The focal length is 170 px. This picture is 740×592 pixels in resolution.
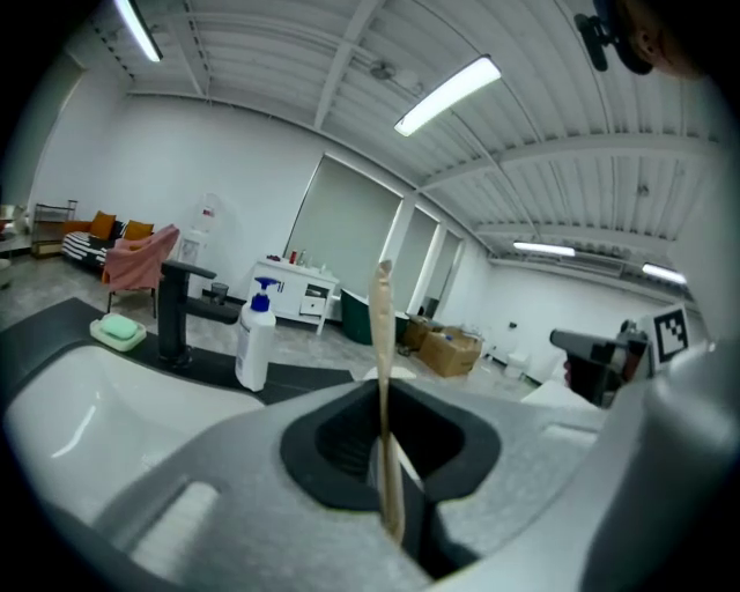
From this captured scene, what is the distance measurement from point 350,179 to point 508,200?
8.276 ft

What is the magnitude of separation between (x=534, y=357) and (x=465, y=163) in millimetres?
4090

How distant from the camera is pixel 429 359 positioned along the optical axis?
7.863 ft

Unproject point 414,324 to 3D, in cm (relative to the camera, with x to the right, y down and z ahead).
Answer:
(61.3, 48.8, 275.8)

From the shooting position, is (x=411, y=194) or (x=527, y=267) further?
(x=527, y=267)

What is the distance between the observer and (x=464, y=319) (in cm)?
427.0

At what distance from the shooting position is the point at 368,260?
115.68 inches

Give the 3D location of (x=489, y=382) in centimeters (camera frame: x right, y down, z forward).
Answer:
(186.6, 145.7, 240.8)

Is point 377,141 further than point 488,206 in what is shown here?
No

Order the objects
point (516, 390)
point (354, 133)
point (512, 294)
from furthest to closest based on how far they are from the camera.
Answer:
point (512, 294) → point (516, 390) → point (354, 133)

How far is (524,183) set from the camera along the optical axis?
166.2 cm

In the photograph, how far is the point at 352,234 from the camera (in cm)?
268.7

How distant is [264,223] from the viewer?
6.620ft

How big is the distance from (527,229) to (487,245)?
1326 millimetres

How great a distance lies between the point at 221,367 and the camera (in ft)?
0.88

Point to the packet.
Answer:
[385, 346]

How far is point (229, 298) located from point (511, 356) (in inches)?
194.84

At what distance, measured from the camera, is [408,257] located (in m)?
3.25
